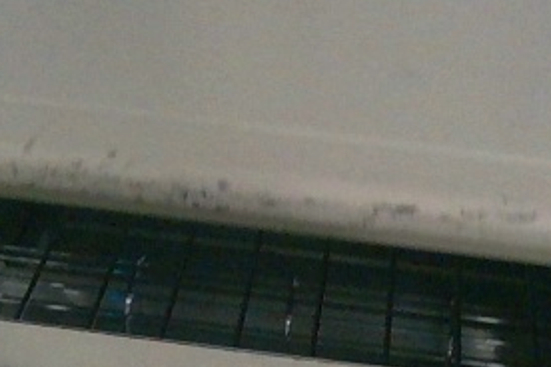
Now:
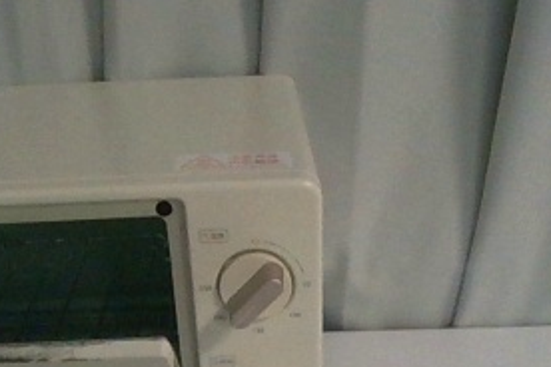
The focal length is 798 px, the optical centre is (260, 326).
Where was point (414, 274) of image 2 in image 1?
out of view
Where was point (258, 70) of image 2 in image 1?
out of view
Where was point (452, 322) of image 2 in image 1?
out of view
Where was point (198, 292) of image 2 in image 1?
out of view
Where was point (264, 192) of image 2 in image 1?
out of view
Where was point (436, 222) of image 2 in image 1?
out of view
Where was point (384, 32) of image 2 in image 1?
out of view
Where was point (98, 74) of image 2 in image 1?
out of view
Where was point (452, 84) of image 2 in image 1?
out of view
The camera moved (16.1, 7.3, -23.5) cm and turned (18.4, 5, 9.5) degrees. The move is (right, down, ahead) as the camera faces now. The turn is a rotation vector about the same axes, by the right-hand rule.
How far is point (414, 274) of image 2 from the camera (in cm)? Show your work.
In image 1: out of view, so can't triangulate
Estimated depth ≈ 60.6 cm
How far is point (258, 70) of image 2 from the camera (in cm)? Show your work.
In image 1: out of view, so can't triangulate
Estimated depth ≈ 52.1 cm
